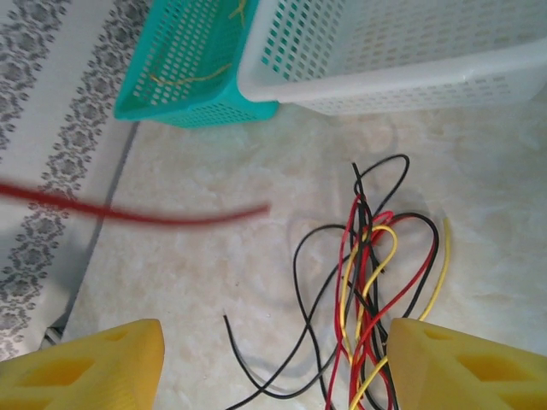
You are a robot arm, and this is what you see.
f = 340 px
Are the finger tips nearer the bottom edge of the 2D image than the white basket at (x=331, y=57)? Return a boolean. True
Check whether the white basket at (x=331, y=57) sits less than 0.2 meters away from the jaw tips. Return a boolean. False
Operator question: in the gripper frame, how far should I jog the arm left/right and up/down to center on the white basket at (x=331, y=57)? Right 0.065 meters / up 0.062 meters
